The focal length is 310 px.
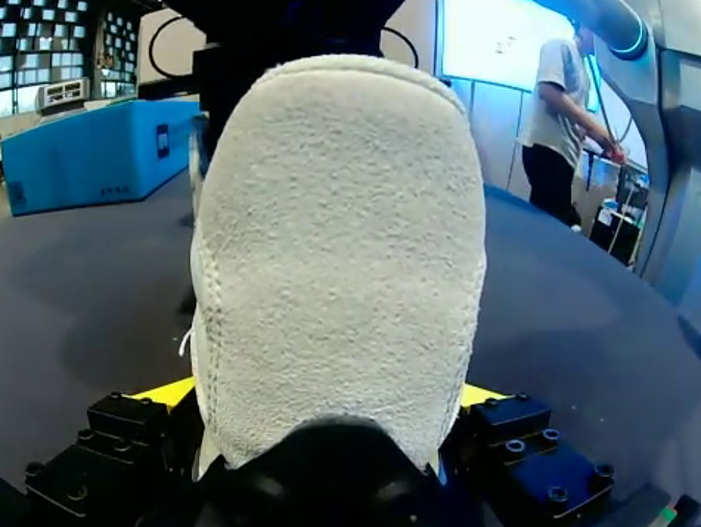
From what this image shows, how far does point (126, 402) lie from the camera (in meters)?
0.064

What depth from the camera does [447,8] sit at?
1.535 meters

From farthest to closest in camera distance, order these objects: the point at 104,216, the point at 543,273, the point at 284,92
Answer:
the point at 104,216
the point at 543,273
the point at 284,92

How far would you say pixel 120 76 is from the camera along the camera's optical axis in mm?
3207

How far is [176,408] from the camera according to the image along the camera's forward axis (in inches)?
2.81

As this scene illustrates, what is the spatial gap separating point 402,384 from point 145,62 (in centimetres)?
294.1

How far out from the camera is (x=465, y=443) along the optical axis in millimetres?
73

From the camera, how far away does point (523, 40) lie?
1.302 metres

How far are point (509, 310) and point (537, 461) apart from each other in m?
0.168

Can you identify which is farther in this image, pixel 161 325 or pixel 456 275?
pixel 161 325

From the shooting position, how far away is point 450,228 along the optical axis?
58 mm

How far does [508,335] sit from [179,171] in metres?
0.566

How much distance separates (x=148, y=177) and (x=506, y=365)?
1.542 feet

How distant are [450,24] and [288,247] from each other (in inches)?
91.76

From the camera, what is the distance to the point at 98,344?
5.15 inches

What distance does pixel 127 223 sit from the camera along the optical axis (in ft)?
0.934

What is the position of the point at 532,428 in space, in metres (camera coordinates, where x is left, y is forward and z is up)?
(-0.051, 0.066, -0.044)

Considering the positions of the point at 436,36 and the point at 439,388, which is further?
the point at 436,36

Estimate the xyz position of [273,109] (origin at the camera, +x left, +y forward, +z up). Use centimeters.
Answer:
(1.3, 5.1, 2.8)

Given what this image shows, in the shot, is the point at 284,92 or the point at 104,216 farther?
the point at 104,216

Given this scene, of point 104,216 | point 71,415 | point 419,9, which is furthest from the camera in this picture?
point 419,9

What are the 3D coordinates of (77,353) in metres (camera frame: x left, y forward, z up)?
(0.152, 0.120, -0.052)

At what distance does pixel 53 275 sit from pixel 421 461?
29.9cm
